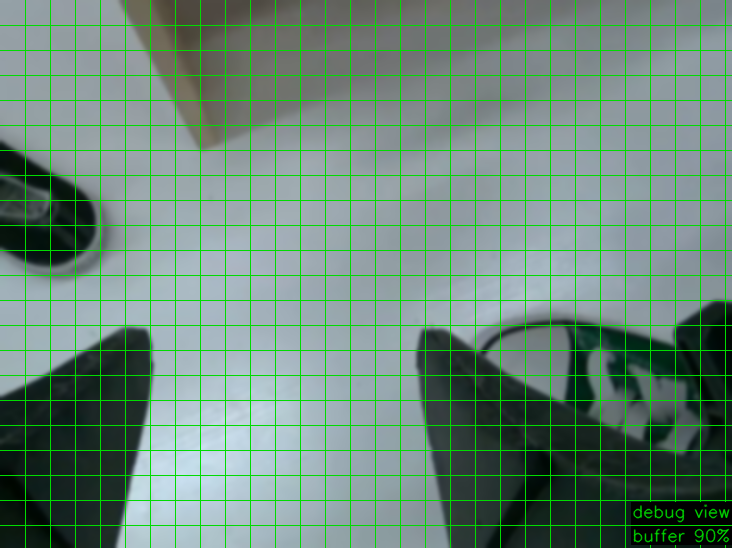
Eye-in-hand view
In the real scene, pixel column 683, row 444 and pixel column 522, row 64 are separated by 27.2 cm, point to point.
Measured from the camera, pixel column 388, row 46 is 47.9 cm away.
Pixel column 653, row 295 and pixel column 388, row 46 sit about 24.7 cm from each other.
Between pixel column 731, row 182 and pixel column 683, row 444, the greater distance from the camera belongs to pixel column 731, row 182.
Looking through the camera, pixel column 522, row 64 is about 47.5 cm away.
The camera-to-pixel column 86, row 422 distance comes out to 10.5 cm.
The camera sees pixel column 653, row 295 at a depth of 43.3 cm.
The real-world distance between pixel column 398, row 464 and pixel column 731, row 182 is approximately 28.6 cm.
